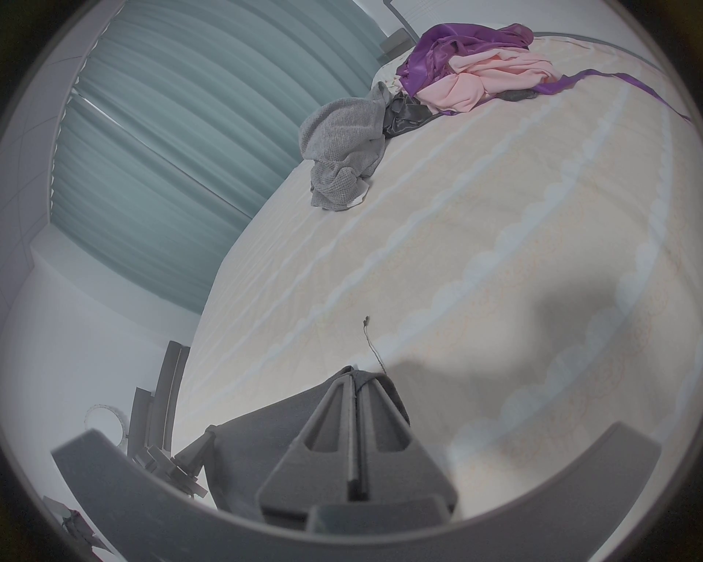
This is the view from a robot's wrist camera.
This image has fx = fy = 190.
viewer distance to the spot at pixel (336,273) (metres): 0.207
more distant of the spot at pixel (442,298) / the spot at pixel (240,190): spot at pixel (240,190)
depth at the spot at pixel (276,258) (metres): 0.367
